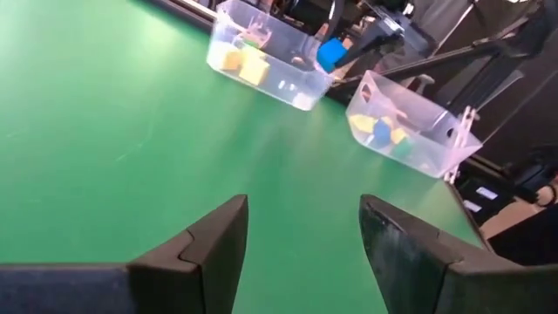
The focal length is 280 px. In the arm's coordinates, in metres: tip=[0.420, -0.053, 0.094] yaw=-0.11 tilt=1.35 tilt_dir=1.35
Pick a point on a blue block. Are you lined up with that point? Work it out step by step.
Blue block: at (332, 51)
Going straight down, the gripper lands: below the image
Error right in the image ≈ 0.057 m
Error up in the image ≈ 0.302 m
Image right, in the arm's axes = (cos(yaw), sin(yaw)) = (cos(-0.11), sin(-0.11)) = (0.994, -0.110)
Image up, in the arm's axes = (-sin(yaw), cos(yaw)) = (0.110, 0.994)
Move = error right × image right + error up × image up = 0.057 × (0.994, -0.110) + 0.302 × (0.110, 0.994) = (0.090, 0.294) m
New position = tip + move = (0.420, -0.053) + (0.090, 0.294) = (0.510, 0.241) m
Distance to move = √(0.090² + 0.294²) = 0.307 m
Lined up (within 0.02 m)? 0.307 ≥ 0.02, so no
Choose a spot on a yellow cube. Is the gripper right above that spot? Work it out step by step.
Yellow cube: at (398, 133)
Going straight down, the gripper lands: below the image
Error right in the image ≈ 0.209 m
Error up in the image ≈ 0.297 m
Image right, in the arm's axes = (cos(yaw), sin(yaw)) = (cos(-0.11), sin(-0.11)) = (0.994, -0.110)
Image up, in the arm's axes = (-sin(yaw), cos(yaw)) = (0.110, 0.994)
Move = error right × image right + error up × image up = 0.209 × (0.994, -0.110) + 0.297 × (0.110, 0.994) = (0.240, 0.272) m
New position = tip + move = (0.420, -0.053) + (0.240, 0.272) = (0.660, 0.219) m
Distance to move = √(0.240² + 0.272²) = 0.363 m
Lined up (within 0.02 m)? 0.363 ≥ 0.02, so no
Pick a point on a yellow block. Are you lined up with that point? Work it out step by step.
Yellow block: at (255, 70)
Going straight down, the gripper lands: below the image
Error right in the image ≈ -0.023 m
Error up in the image ≈ 0.327 m
Image right, in the arm's axes = (cos(yaw), sin(yaw)) = (cos(-0.11), sin(-0.11)) = (0.994, -0.110)
Image up, in the arm's axes = (-sin(yaw), cos(yaw)) = (0.110, 0.994)
Move = error right × image right + error up × image up = -0.023 × (0.994, -0.110) + 0.327 × (0.110, 0.994) = (0.013, 0.328) m
New position = tip + move = (0.420, -0.053) + (0.013, 0.328) = (0.433, 0.275) m
Distance to move = √(0.013² + 0.328²) = 0.328 m
Lined up (within 0.02 m)? 0.328 ≥ 0.02, so no
